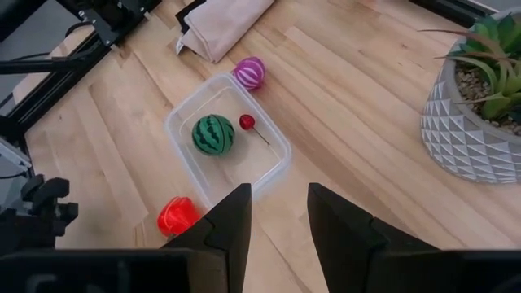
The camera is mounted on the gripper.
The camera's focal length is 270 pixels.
Lining my fingers up with the green striped ball seen at (212, 131) takes a sideways move of 0.075m to the left.
The move that takes the tool tip to the purple-pink ball seen at (250, 69), in its own frame, is 0.025m to the left, 0.028m up and 0.324m forward.
Moving straight along its axis, the tool tip reaches the level of the green striped ball seen at (212, 131) after 0.257m.
The TCP must translate sideways to align with the white patterned pot seen at (473, 149), by 0.180m to the right.
To be level with the white patterned pot seen at (473, 149), the gripper must still advance 0.122m.
